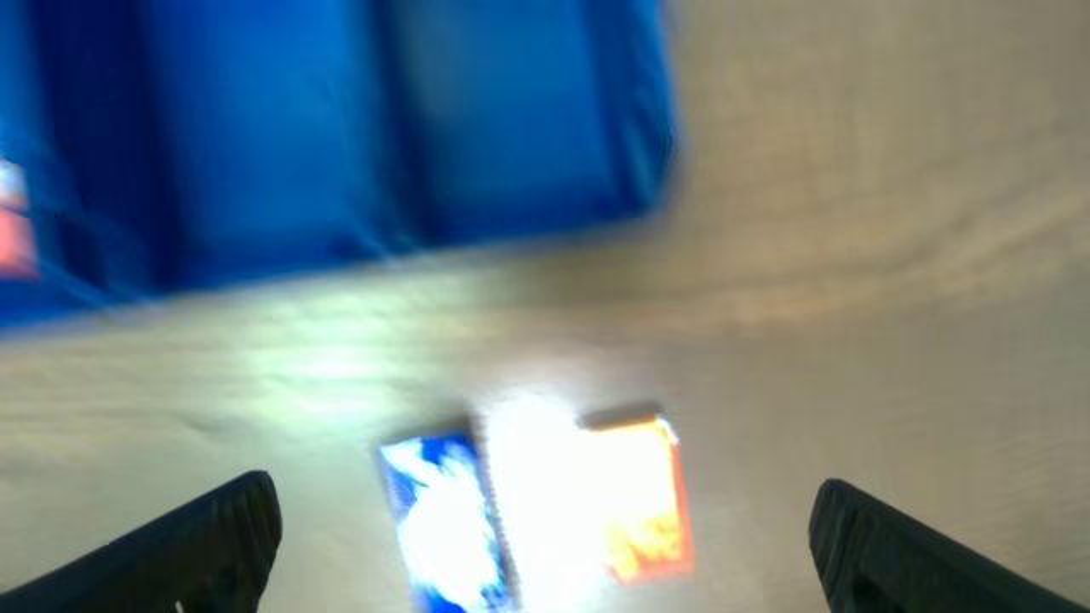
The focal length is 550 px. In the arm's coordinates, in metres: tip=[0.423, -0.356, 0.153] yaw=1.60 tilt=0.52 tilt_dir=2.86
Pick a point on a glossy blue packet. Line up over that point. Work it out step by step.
Glossy blue packet: pixel (447, 521)
Where the gripper would land: (497, 392)
Offset right in the image ≈ -0.022 m
Offset up in the image ≈ -0.058 m
Image right, in the arm's axes = (cos(yaw), sin(yaw)) = (cos(1.60), sin(1.60)) = (-0.029, 1.000)
Image up, in the arm's axes = (-sin(yaw), cos(yaw)) = (-1.000, -0.029)
Move = offset right × image right + offset up × image up = -0.022 × (-0.029, 1.000) + (-0.058) × (-1.000, -0.029) = (0.059, -0.020) m
New position = tip + move = (0.423, -0.356) + (0.059, -0.020) = (0.482, -0.376) m
Length of the move = √(0.059² + (-0.020)²) = 0.062 m
Lined up before moving (within 0.02 m)? 0.062 ≥ 0.02, so no
